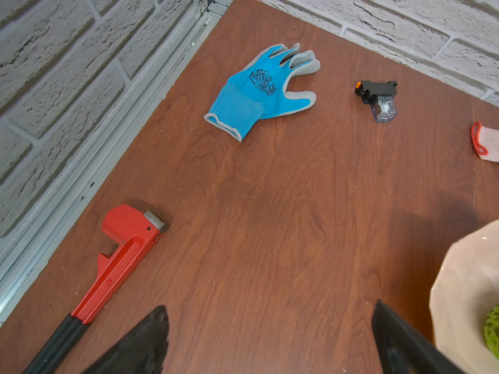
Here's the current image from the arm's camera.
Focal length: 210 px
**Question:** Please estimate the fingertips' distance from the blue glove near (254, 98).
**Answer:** approximately 301mm

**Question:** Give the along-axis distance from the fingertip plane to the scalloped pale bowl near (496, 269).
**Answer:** approximately 149mm

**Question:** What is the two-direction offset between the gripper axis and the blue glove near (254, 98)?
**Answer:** 27mm left / 62mm up

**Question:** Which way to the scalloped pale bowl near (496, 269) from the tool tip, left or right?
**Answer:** right

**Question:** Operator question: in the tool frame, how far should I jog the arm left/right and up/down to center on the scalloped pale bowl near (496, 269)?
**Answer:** 308mm right / 131mm down

